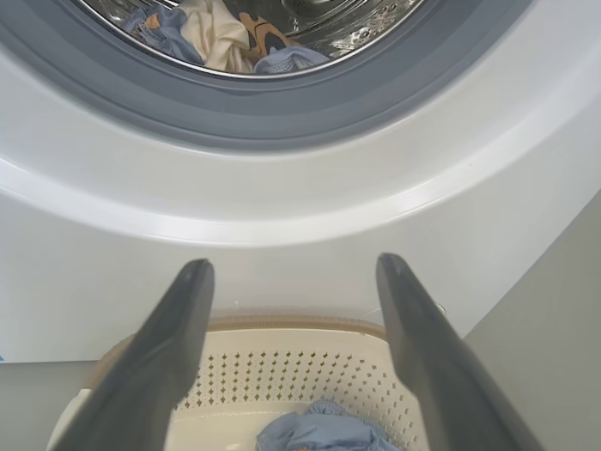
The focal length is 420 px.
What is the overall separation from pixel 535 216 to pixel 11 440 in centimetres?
52.9

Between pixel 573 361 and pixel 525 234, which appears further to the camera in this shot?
pixel 573 361

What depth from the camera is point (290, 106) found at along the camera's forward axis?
0.279 meters

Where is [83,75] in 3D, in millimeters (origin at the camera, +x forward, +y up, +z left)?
(234, 85, 122)

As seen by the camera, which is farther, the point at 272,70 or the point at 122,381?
the point at 272,70

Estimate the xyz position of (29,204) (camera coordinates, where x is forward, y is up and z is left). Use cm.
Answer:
(27.0, 1.3, 17.6)

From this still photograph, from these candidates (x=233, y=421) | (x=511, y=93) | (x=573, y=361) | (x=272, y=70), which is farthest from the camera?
(x=573, y=361)

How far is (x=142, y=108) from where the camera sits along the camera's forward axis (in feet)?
0.835

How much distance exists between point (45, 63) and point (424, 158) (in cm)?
24.9

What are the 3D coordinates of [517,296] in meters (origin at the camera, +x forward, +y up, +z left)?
(0.622, -0.108, -0.327)

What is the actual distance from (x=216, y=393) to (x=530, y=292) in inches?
19.27

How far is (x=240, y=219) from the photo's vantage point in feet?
1.075

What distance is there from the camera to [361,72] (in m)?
0.292

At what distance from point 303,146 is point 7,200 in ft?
0.641

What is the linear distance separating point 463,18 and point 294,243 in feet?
0.635

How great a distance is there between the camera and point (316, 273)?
0.367 meters

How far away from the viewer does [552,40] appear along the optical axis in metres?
0.253

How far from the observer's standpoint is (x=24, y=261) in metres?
0.310

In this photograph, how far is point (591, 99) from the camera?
0.267 m

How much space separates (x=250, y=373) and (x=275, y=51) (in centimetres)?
31.4

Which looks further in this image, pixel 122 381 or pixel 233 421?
pixel 233 421

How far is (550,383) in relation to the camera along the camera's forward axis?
1.741 ft

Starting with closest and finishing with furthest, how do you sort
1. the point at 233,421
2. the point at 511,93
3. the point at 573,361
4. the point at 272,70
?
the point at 511,93
the point at 272,70
the point at 233,421
the point at 573,361
